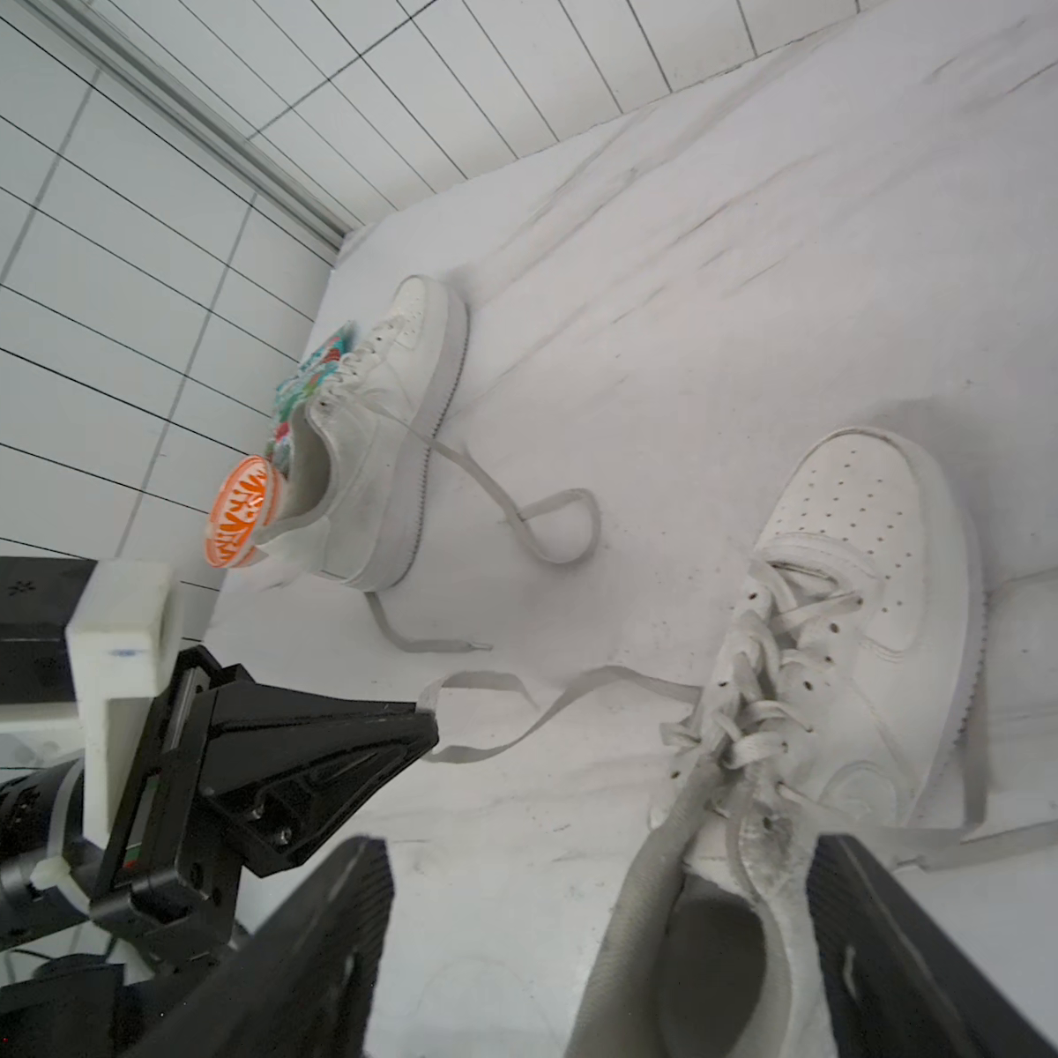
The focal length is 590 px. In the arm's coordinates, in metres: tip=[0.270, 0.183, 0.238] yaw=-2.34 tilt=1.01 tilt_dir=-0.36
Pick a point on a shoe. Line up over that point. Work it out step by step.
Shoe: pixel (818, 733)
Spot straight below the gripper: (864, 840)
Error right in the image ≈ 0.003 m
Error up in the image ≈ 0.035 m
Image right, in the arm's axes = (cos(yaw), sin(yaw)) = (cos(-2.34), sin(-2.34)) = (-0.696, -0.718)
Image up, in the arm's axes = (-sin(yaw), cos(yaw)) = (0.718, -0.696)
Move = error right · image right + error up · image up = 0.003 · (-0.696, -0.718) + 0.035 · (0.718, -0.696) = (0.023, -0.027) m
New position = tip + move = (0.270, 0.183) + (0.023, -0.027) = (0.293, 0.156) m
Distance to move = √(0.023² + (-0.027)²) = 0.035 m
Lined up before moving (within 0.02 m)? 0.035 ≥ 0.02, so no
